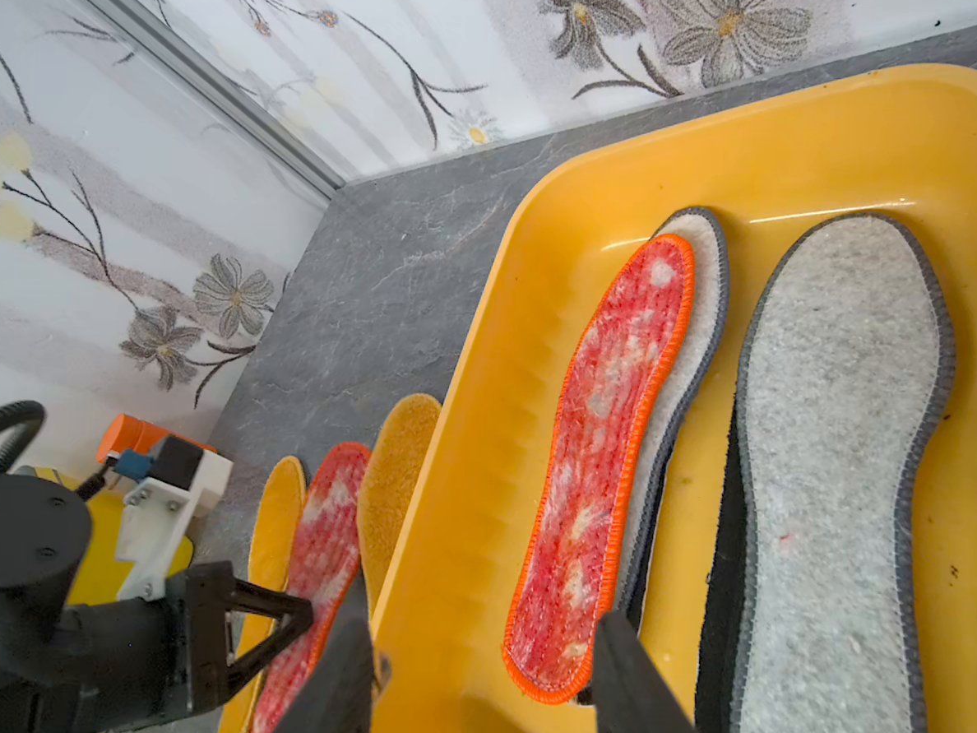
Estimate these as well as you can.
### Which border of the frame, left or right, lies furthest from the grey-white felt insole at pixel (848, 356)?
Left.

### If this photo were mirrored horizontally, on which side of the gripper would the grey-white felt insole at pixel (848, 356) appear, left or right?
Left.

